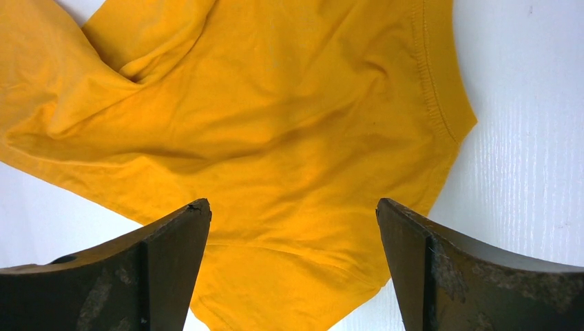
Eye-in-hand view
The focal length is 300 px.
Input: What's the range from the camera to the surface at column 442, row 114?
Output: That's 0.214 metres.
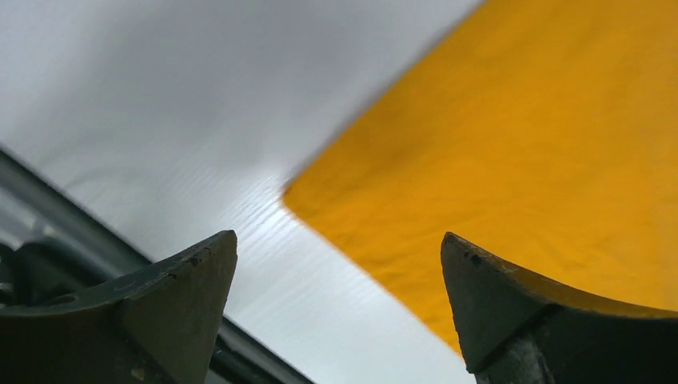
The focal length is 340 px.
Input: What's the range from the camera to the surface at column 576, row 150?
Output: That's 0.211 metres.
